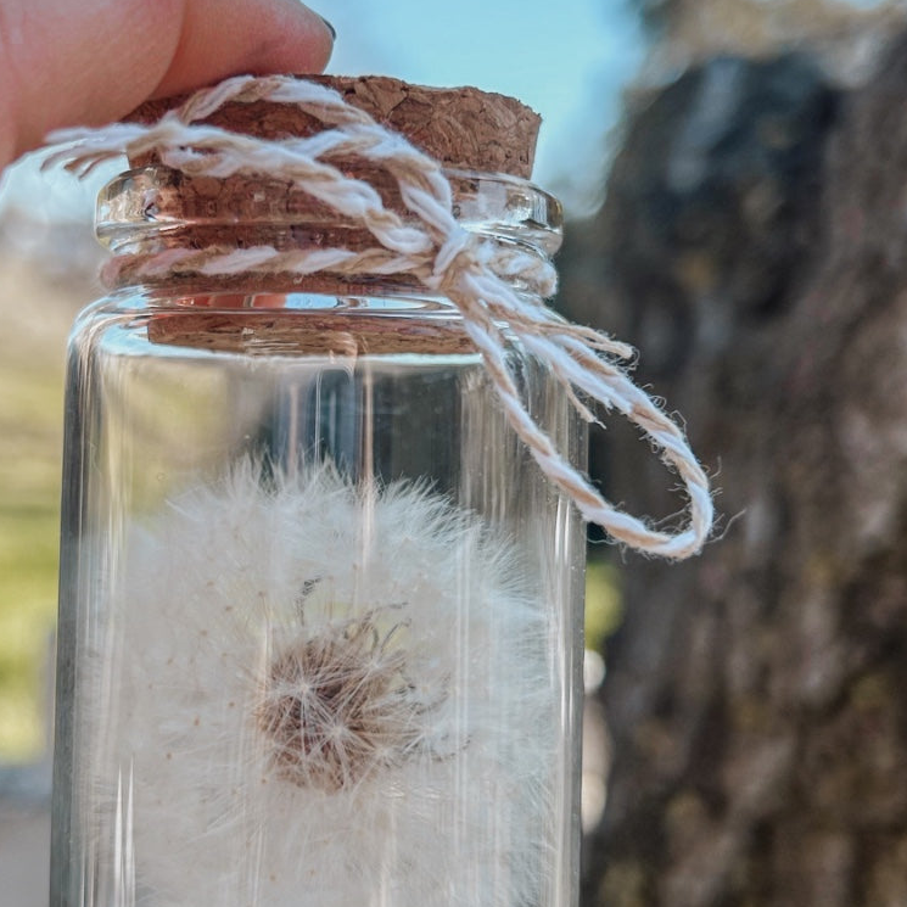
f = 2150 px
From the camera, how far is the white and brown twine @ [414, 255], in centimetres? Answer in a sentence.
It's about 15.8 cm away.
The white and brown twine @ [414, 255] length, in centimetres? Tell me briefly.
Somewhere around 5.4 cm.
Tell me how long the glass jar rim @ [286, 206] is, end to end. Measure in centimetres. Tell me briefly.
3.6 cm, roughly.
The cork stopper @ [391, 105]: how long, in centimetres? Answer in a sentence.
It measures roughly 3.1 cm.
